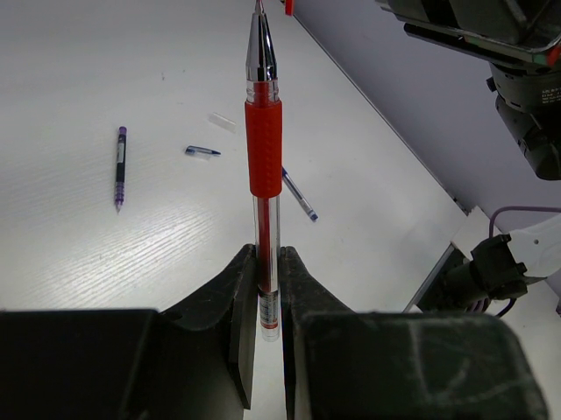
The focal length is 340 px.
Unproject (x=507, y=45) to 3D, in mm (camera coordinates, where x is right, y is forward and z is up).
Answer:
(67, 102, 51)

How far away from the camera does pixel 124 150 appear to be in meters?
0.42

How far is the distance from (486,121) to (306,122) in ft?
1.29

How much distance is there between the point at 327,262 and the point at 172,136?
28.3cm

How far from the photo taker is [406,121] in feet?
2.69

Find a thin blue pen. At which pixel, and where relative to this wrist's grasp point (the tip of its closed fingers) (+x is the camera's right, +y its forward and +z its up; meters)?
(300, 194), offset (0.033, 0.387, 0.048)

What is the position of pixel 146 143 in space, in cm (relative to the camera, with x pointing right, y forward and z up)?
(-17.8, 44.5, 9.4)

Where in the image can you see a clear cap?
(221, 122)

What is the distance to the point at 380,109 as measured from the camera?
33.46 inches

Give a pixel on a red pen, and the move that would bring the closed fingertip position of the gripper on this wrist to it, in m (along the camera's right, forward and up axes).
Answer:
[263,157], offset (0.000, -0.049, 0.033)

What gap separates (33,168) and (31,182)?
1.8cm

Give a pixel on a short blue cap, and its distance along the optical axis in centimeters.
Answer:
(202,151), 48.1 centimeters

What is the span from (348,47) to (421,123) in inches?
10.28

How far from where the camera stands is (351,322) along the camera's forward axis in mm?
33

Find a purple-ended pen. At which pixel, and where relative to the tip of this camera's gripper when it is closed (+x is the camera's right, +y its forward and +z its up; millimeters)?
(119, 166), offset (-187, 254, 74)

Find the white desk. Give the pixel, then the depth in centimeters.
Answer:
(105,80), 46.2 centimeters

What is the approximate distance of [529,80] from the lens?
0.17 meters

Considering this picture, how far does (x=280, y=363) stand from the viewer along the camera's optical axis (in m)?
0.39

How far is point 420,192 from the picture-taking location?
0.72 meters

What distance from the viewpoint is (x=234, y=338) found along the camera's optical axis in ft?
0.26

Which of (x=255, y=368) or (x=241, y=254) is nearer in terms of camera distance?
(x=241, y=254)

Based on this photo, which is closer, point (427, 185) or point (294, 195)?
point (294, 195)

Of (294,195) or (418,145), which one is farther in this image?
(418,145)
